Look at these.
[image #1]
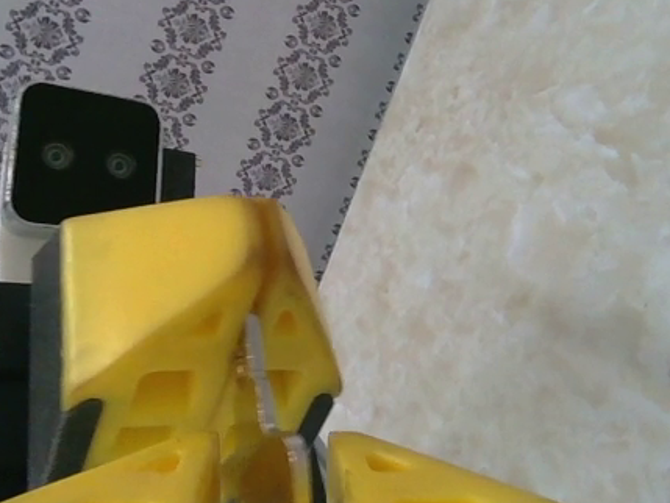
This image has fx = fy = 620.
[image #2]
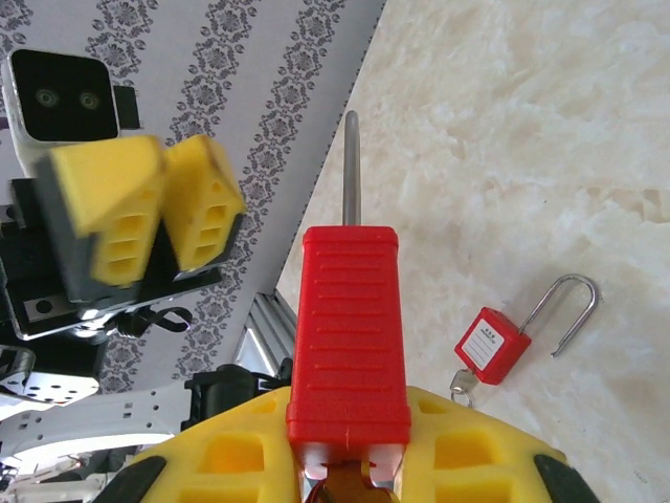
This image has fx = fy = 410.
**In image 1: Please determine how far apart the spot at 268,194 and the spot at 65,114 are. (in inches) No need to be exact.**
21

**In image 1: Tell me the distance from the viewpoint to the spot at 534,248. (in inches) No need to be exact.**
16

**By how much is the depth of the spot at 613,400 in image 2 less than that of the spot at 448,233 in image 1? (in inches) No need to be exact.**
10

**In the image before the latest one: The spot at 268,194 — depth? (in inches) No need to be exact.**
27

